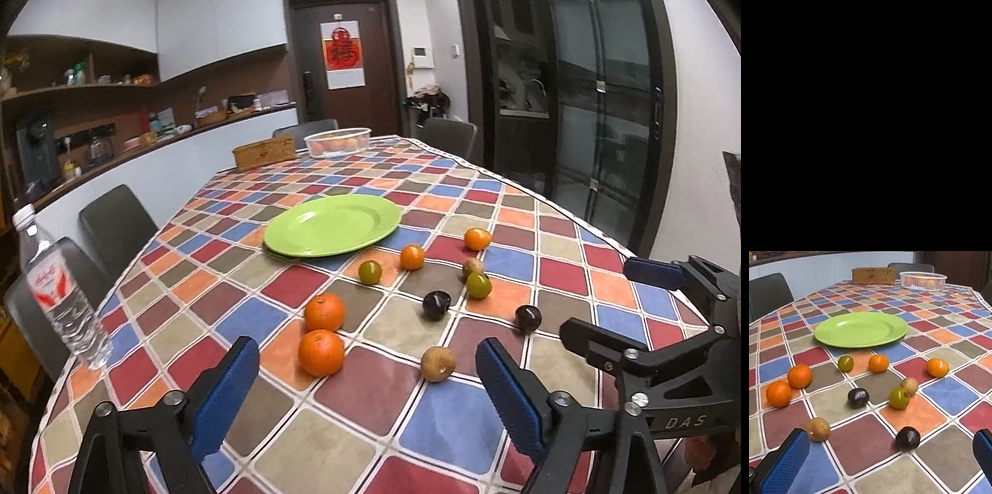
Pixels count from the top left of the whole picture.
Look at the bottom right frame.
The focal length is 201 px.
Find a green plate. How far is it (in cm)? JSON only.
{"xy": [861, 330], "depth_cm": 47.9}
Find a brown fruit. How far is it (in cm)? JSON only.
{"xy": [818, 429], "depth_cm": 20.2}
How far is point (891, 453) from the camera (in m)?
0.205
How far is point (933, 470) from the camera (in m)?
0.186
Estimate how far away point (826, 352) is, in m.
0.393
